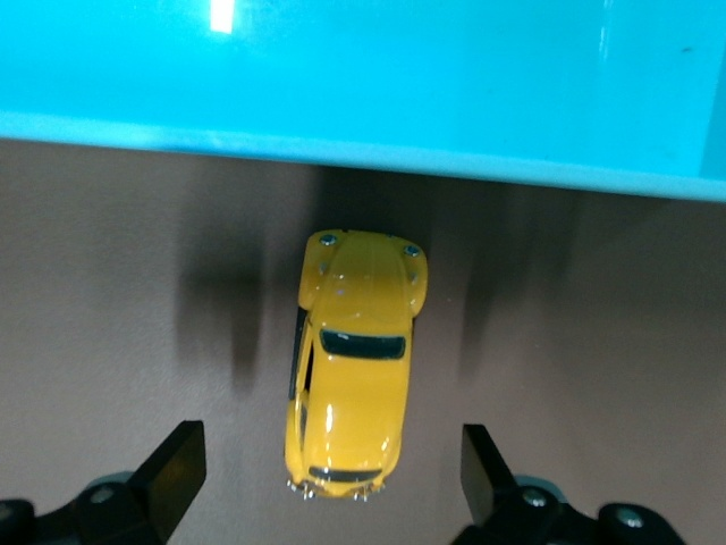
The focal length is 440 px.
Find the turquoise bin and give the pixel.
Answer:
[364,80]

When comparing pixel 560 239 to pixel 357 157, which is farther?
pixel 560 239

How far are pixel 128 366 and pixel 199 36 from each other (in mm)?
131

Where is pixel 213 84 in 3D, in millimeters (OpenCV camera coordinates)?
(-57, -72, 165)

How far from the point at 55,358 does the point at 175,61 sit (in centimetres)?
12.4

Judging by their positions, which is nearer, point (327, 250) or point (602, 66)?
point (327, 250)

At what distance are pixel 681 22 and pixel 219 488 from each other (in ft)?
0.92

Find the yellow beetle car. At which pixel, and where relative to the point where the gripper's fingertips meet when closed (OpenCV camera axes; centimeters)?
(352, 361), offset (0.6, -3.2, -2.3)

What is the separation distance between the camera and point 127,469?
0.18 metres

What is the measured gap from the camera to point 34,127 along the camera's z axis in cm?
15.8

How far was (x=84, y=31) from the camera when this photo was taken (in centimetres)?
15.7

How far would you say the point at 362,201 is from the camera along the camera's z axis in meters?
0.18

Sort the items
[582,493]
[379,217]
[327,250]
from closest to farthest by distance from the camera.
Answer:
[327,250], [379,217], [582,493]

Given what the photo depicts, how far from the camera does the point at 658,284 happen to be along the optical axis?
0.20 metres

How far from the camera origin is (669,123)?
0.19 metres

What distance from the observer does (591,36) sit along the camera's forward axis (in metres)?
0.18

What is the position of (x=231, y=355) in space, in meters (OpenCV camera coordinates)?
(-0.055, 0.034, 0.181)

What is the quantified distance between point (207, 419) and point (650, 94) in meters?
0.23

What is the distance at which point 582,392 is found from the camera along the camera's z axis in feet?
0.67
